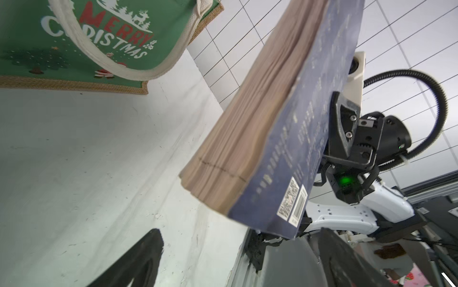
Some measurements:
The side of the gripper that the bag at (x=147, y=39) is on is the left.
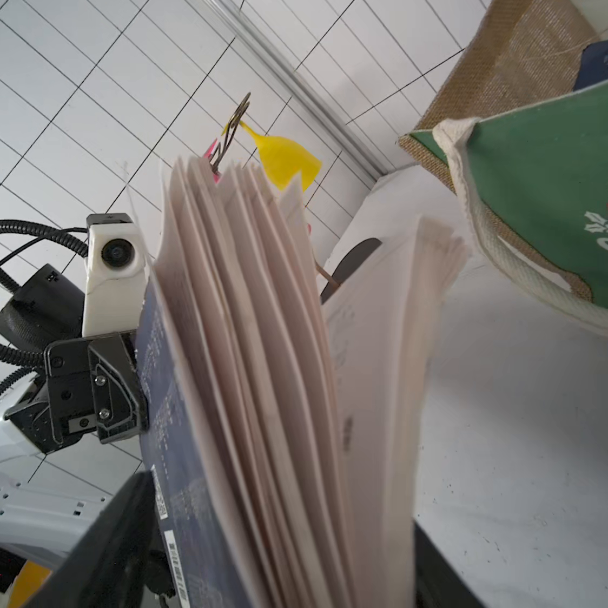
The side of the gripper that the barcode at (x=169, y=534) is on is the left.
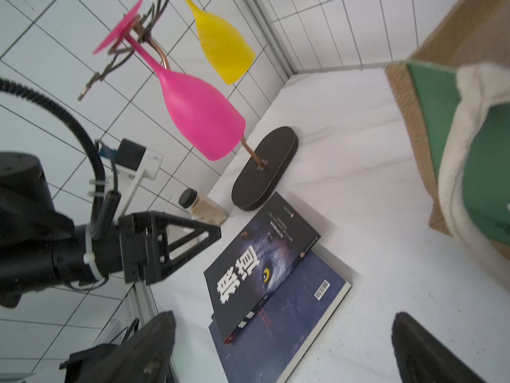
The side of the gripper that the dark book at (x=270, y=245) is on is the left.
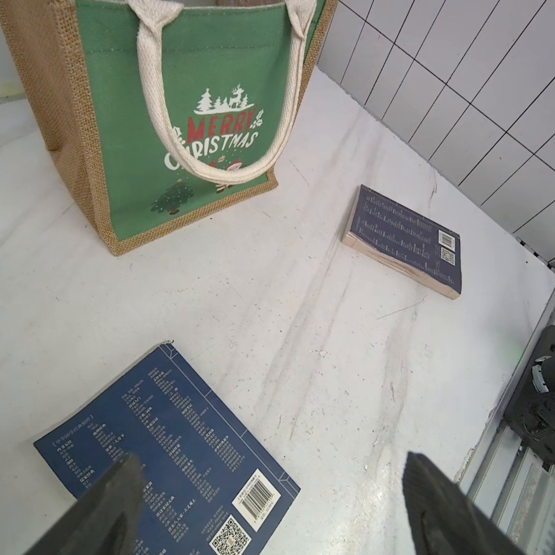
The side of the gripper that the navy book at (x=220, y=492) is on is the left.
